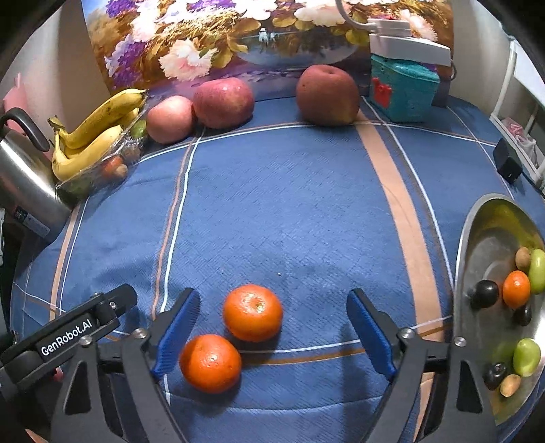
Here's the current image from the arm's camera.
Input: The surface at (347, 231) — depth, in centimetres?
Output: 15.6 centimetres
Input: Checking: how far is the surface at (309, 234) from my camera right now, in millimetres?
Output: 160 millimetres
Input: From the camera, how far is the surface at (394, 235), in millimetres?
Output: 148 millimetres
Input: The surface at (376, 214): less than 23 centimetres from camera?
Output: yes
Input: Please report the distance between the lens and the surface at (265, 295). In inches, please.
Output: 4.8 inches
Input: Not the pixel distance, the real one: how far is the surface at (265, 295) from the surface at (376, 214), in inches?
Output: 4.4 inches
